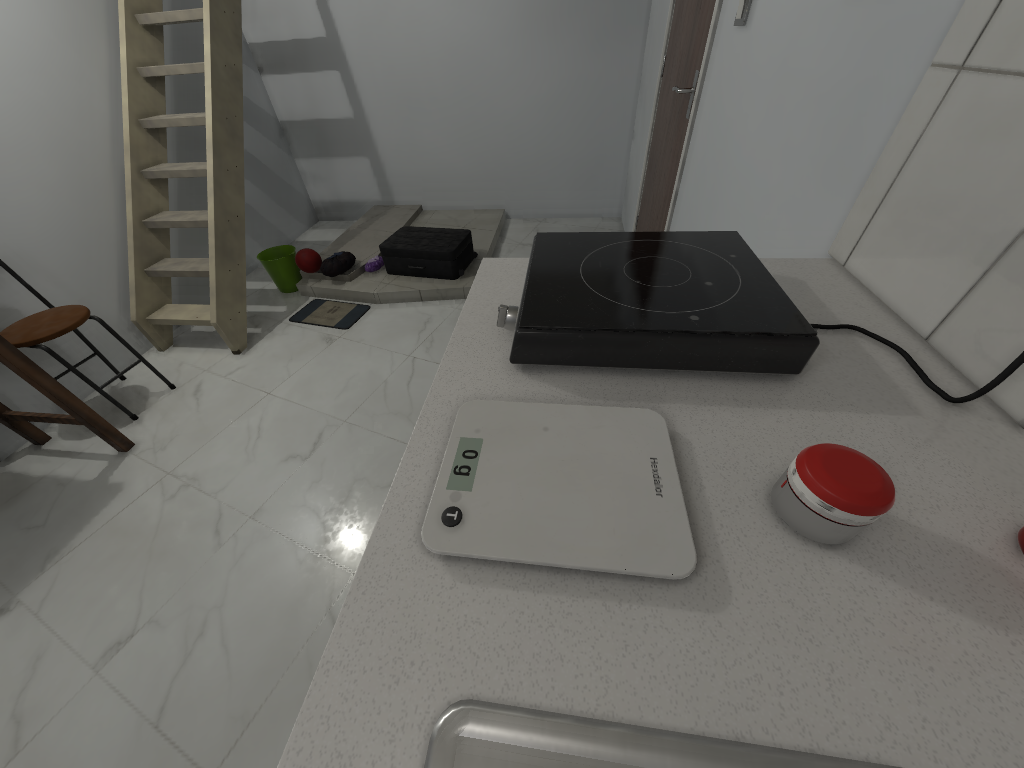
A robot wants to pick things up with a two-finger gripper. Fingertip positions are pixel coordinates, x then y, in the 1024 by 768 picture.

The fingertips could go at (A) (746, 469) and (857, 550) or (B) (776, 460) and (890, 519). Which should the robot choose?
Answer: B

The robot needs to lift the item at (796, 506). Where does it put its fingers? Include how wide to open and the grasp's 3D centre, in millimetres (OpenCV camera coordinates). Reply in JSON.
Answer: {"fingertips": [[775, 457], [888, 535]], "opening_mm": 84, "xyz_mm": [253, 88, 298]}

